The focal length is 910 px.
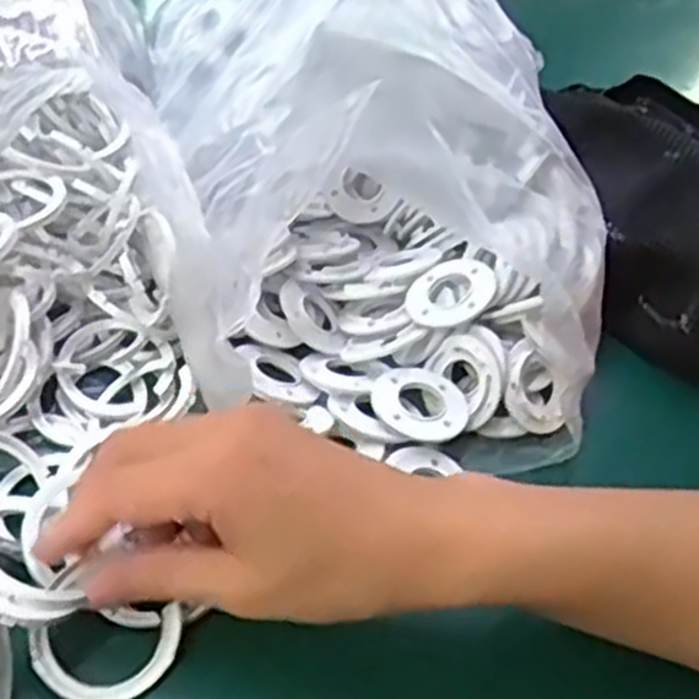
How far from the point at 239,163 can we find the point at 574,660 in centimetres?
24.5

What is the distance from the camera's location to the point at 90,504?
0.310 m

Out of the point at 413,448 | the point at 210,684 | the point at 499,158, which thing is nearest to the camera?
the point at 210,684

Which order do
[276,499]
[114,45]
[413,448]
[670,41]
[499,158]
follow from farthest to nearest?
[670,41] > [114,45] > [499,158] > [413,448] > [276,499]

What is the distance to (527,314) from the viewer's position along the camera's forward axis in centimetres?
42.7

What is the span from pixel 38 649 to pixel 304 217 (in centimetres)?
26.9

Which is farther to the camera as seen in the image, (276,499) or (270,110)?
(270,110)

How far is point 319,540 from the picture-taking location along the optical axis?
0.957 feet

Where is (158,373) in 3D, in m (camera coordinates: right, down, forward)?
(-0.088, 0.011, 0.423)

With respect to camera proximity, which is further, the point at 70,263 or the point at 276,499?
the point at 70,263

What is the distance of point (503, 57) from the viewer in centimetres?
48.5

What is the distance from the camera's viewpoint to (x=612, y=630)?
33.8cm

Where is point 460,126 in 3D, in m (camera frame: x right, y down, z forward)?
(0.057, -0.114, 0.460)

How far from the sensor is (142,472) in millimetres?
306

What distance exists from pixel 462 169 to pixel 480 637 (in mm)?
232

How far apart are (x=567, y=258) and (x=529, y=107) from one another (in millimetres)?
88

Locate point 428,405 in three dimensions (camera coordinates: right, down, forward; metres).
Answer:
(0.038, 0.027, 0.435)

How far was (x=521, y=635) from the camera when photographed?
337mm

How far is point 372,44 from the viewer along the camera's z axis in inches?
16.81

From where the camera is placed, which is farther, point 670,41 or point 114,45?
point 670,41

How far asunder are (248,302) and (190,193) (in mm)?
55

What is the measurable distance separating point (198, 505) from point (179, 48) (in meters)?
0.336

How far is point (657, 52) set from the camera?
908 mm
